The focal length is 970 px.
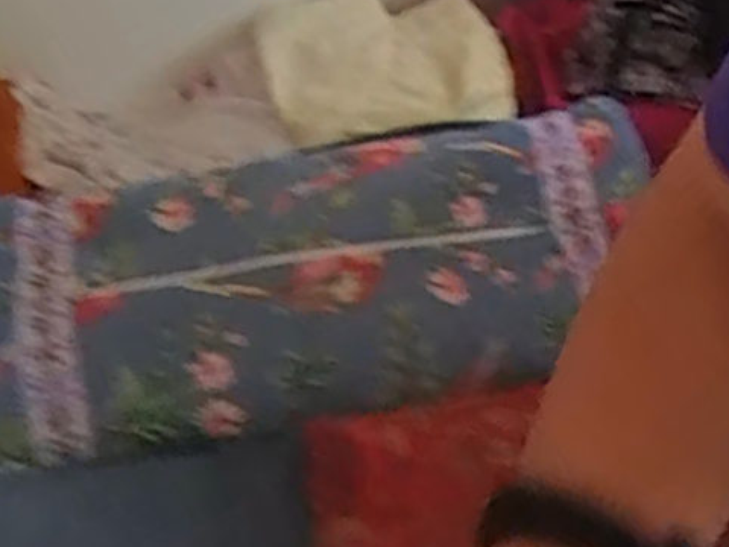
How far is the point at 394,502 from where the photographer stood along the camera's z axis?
1.522 ft

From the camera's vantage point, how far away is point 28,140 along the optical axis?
71.4 cm

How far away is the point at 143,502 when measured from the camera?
1.517 ft

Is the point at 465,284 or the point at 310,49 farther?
the point at 310,49

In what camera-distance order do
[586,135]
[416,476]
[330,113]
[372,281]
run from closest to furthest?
[416,476] → [372,281] → [586,135] → [330,113]

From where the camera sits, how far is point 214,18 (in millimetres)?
732

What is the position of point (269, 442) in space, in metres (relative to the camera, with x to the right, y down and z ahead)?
(-0.047, 0.085, 0.485)

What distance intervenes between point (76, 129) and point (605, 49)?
408mm

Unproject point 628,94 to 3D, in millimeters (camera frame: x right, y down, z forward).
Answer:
(201, -136, 732)

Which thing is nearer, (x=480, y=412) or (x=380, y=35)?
(x=480, y=412)

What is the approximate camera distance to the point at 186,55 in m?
0.763

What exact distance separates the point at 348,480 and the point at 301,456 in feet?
0.088

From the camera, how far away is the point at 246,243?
1.711ft

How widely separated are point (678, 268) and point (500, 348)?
0.193 metres

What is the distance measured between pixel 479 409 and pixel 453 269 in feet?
0.269

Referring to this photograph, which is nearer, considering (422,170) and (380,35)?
(422,170)

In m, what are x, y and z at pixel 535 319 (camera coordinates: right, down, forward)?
(0.095, 0.026, 0.534)

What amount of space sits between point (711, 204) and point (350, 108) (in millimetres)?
387

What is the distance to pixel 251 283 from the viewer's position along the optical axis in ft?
1.681

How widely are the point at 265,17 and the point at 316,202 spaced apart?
0.297m

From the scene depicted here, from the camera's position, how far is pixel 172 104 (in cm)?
85.1

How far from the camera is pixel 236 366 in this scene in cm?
49.6

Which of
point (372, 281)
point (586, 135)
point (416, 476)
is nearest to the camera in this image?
point (416, 476)
